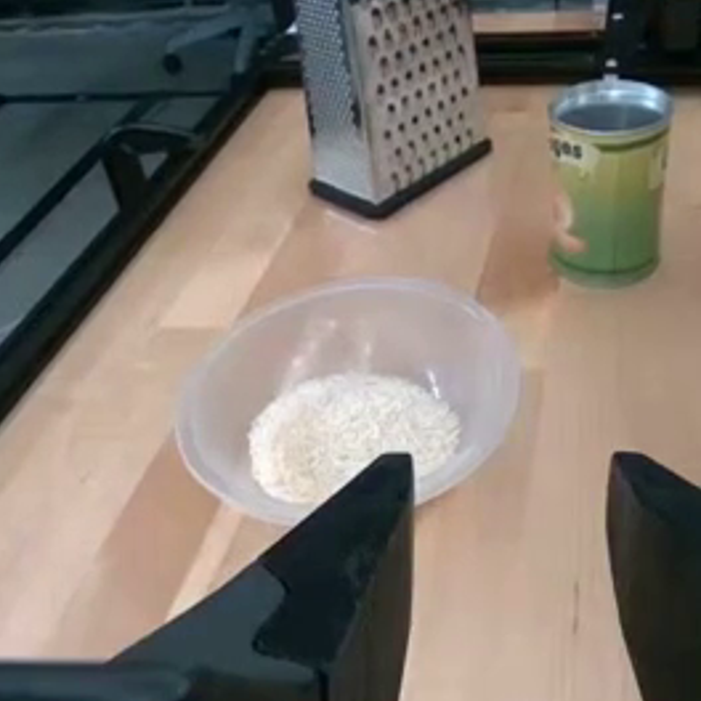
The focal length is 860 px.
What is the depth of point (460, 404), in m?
0.42
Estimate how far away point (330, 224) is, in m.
0.60
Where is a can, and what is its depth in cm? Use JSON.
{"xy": [612, 115], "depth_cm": 48.4}
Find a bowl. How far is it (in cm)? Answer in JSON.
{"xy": [381, 325], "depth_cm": 45.3}
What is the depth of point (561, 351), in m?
0.47
